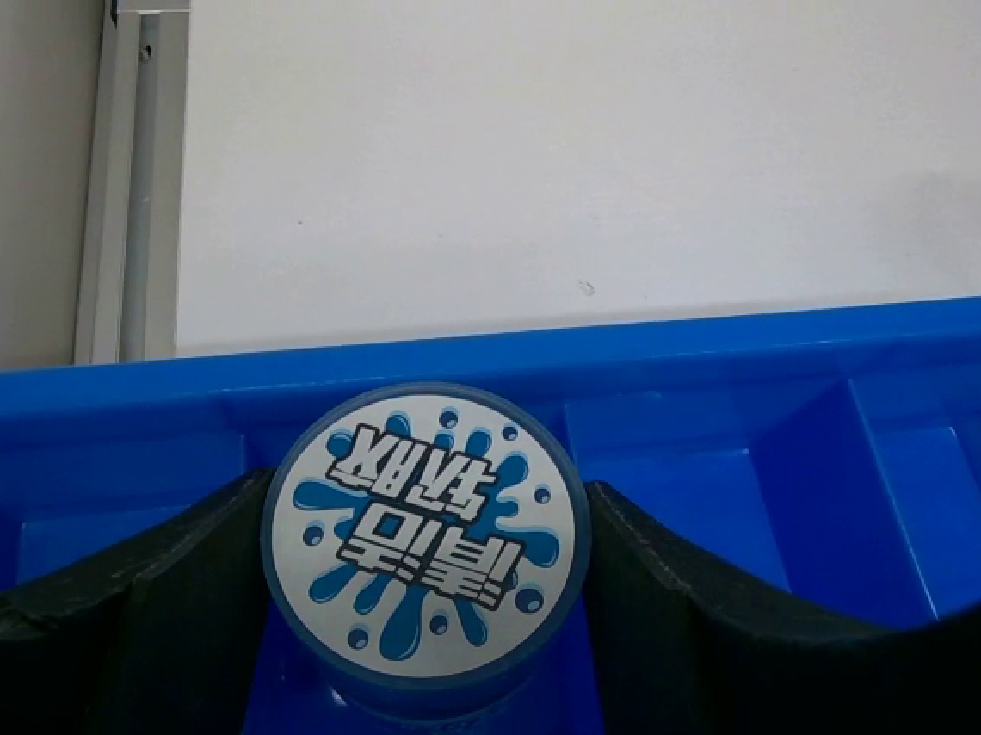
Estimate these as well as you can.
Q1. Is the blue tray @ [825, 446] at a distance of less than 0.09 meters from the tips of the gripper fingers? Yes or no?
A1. no

